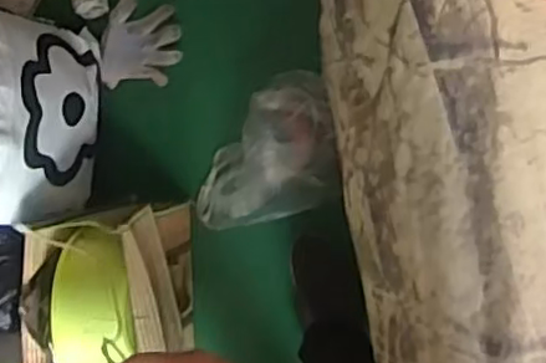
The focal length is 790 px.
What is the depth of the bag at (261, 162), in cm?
139.7
